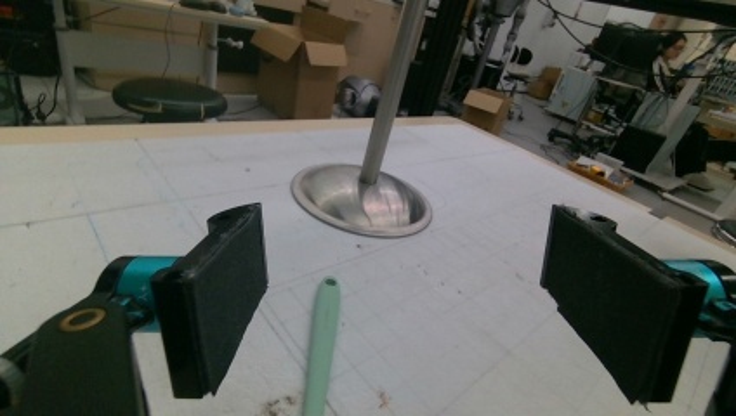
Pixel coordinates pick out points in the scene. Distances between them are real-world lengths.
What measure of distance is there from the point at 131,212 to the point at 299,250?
13.4cm

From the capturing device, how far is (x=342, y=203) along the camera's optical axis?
1.200 ft

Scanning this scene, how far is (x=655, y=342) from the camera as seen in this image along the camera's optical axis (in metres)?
0.06

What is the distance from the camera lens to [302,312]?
0.24 m

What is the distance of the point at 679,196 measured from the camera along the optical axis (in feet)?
9.76

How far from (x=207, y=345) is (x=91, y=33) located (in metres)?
2.15

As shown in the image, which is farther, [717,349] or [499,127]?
[499,127]

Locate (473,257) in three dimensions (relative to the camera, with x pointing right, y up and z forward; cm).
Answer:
(9.6, -4.6, 34.7)

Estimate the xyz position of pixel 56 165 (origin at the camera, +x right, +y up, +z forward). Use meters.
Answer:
(-0.269, 0.037, 0.322)

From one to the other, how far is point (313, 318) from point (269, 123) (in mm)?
355

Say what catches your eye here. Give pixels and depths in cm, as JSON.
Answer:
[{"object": "handle", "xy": [320, 347], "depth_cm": 22.2}]

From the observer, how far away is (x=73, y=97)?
1.63 m

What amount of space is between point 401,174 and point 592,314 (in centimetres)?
40.3

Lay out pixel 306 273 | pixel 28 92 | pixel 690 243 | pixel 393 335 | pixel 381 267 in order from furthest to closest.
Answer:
1. pixel 28 92
2. pixel 690 243
3. pixel 381 267
4. pixel 306 273
5. pixel 393 335

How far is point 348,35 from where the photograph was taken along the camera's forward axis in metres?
2.89

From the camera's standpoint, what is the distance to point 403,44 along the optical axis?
0.33 metres

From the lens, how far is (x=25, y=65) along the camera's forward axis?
191.6 centimetres

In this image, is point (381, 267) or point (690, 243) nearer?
point (381, 267)
